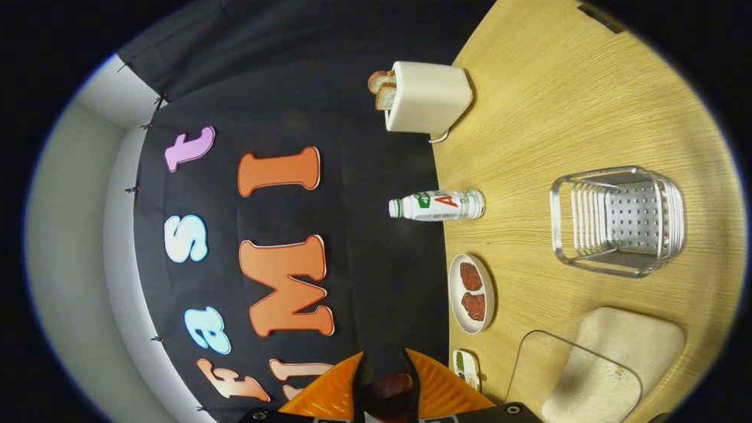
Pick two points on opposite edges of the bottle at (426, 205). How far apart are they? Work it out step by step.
True size ≈ 17.5 cm
Endpoints: (388, 206), (484, 204)
Apparent size = √((484 - 388)² + (206 - 204)²) = 96 px
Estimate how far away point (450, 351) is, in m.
0.719
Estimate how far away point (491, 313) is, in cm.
41.1
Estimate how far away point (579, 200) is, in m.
0.196
